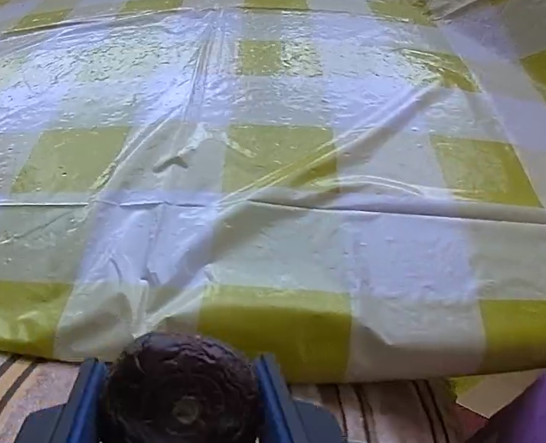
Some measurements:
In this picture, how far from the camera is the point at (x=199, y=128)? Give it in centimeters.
Approx. 25.6 cm
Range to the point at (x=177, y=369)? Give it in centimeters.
Approx. 10.1 cm
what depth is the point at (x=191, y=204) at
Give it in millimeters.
Approx. 214 mm
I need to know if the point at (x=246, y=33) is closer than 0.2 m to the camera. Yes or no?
No
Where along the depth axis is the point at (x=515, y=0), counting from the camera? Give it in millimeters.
Approx. 332 mm
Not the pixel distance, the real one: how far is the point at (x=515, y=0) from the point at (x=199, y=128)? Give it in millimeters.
Approx. 297 mm
